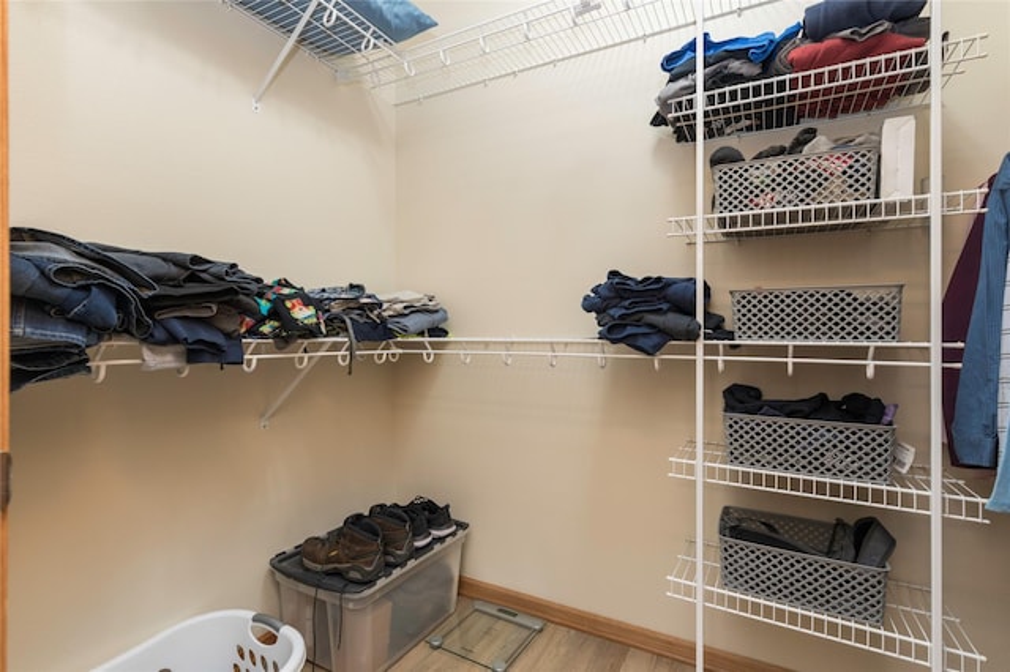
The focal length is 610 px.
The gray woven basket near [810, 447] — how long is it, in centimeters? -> 36.5
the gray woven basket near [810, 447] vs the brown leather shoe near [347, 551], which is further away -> brown leather shoe
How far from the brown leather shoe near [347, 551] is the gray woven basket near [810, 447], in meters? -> 1.164
